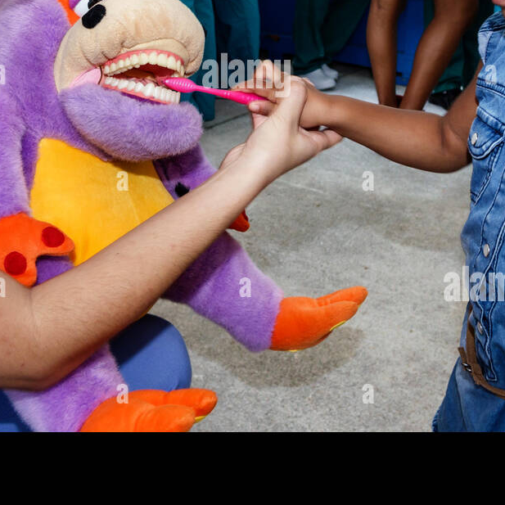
The distance between the lens and the purple plush dinosaur at x=94, y=147 is 97.1 centimeters.
From the lens, the pink toothbrush at x=208, y=90 is about 88.2 centimeters away.
